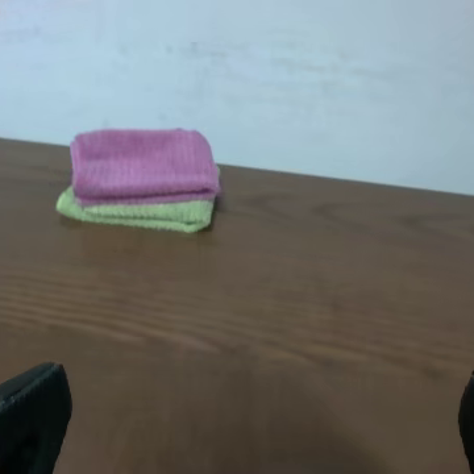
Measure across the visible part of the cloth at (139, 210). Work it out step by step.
Real size ≈ 16.9 cm
Endpoints: (57, 203), (211, 217)
Size in the image = sqrt((211 - 57)^2 + (217 - 203)^2) = 155 px
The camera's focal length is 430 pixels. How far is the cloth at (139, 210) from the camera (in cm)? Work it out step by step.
Distance from the camera = focal length * real size / size in the image = 430 * 16.9 / 155 = 46.9 cm
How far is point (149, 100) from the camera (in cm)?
63.2
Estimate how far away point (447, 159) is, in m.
0.63
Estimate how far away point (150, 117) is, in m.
0.64
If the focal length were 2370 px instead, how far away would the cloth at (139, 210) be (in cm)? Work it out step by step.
Distance from the camera = focal length * real size / size in the image = 2370 * 16.9 / 155 = 258.4 cm
